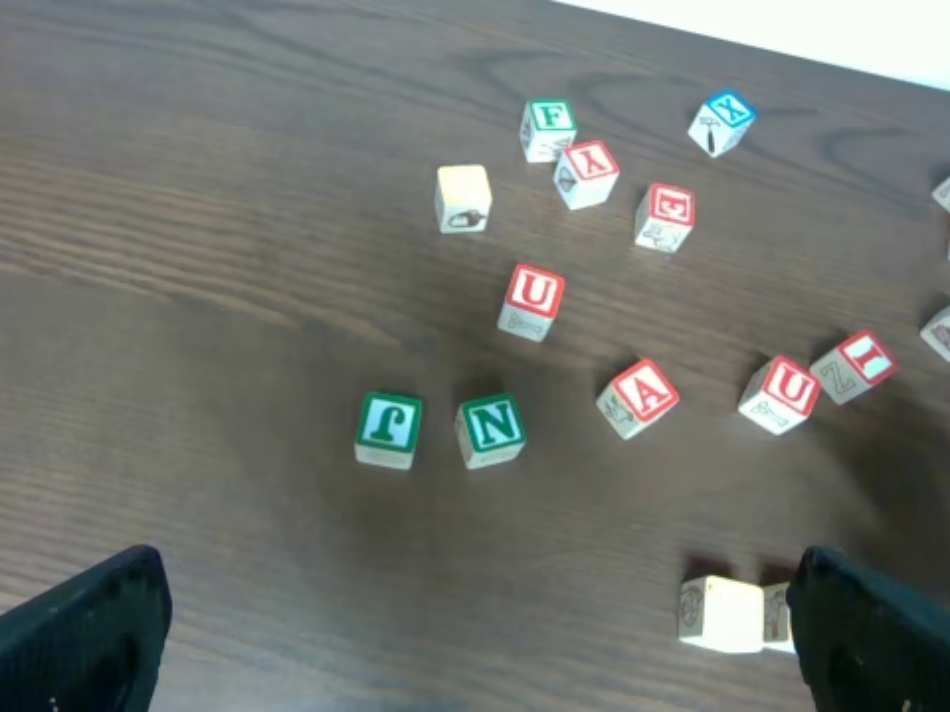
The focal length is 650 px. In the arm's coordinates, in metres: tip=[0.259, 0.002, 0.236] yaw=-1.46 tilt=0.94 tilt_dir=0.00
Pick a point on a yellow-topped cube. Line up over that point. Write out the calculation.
Yellow-topped cube: at (462, 196)
Going straight down, the gripper lands at: (395, 654)
Offset right in the image ≈ 0.023 m
Offset up in the image ≈ 0.258 m
Image right, in the arm's axes = (cos(yaw), sin(yaw)) = (cos(-1.46), sin(-1.46)) = (0.111, -0.994)
Image up, in the arm's axes = (-sin(yaw), cos(yaw)) = (0.994, 0.111)
Move = offset right · image right + offset up · image up = 0.023 · (0.111, -0.994) + 0.258 · (0.994, 0.111) = (0.259, 0.006) m
New position = tip + move = (0.259, 0.002) + (0.259, 0.006) = (0.518, 0.008) m
Distance to move = √(0.259² + 0.006²) = 0.259 m
Lined up already (within 0.02 m)? 0.259 ≥ 0.02, so no
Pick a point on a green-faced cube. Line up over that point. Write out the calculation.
Green-faced cube: at (386, 434)
Going straight down, the gripper lands at: (395, 654)
Offset right in the image ≈ -0.013 m
Offset up in the image ≈ 0.101 m
Image right, in the arm's axes = (cos(yaw), sin(yaw)) = (cos(-1.46), sin(-1.46)) = (0.111, -0.994)
Image up, in the arm's axes = (-sin(yaw), cos(yaw)) = (0.994, 0.111)
Move = offset right · image right + offset up · image up = -0.013 · (0.111, -0.994) + 0.101 · (0.994, 0.111) = (0.099, 0.024) m
New position = tip + move = (0.259, 0.002) + (0.099, 0.024) = (0.358, 0.026) m
Distance to move = √(0.099² + 0.024²) = 0.102 m
Lined up already (within 0.02 m)? 0.102 ≥ 0.02, so no
